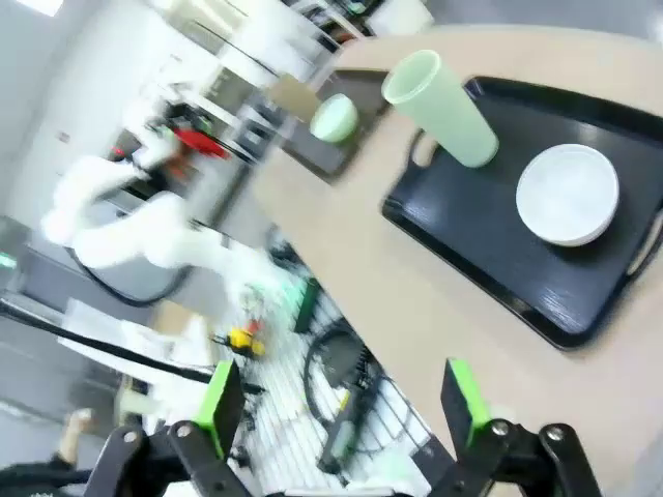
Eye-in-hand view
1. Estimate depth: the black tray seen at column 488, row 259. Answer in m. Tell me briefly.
0.430 m or so.
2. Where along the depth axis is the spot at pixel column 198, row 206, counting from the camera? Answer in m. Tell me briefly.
Depth: 4.501 m.
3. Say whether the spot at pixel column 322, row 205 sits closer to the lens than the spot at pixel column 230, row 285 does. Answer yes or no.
Yes.
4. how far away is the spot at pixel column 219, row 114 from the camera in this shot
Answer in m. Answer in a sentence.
It's about 4.018 m away.
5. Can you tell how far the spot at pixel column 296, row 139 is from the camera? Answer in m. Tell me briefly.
Somewhere near 1.035 m.
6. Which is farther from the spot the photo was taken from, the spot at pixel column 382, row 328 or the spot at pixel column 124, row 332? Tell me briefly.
Farther: the spot at pixel column 124, row 332
